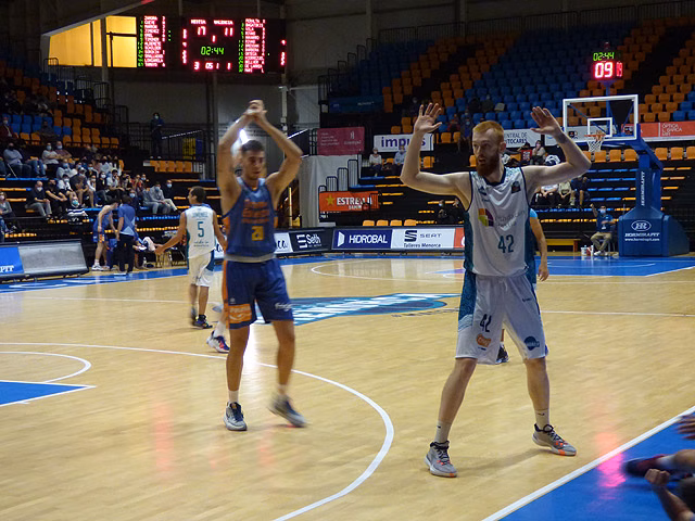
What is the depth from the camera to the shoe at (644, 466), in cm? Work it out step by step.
Opposite edges: (623, 471), (662, 464)
Actual size parallel to the image plane ≈ 22.2 cm
Apparent size = √((662 − 623)² + (471 − 464)²) = 40 px
Focal length ≈ 1260 px
Distance = focal length × actual size / apparent size = 1260 × 22.2 / 40 = 699.3 cm
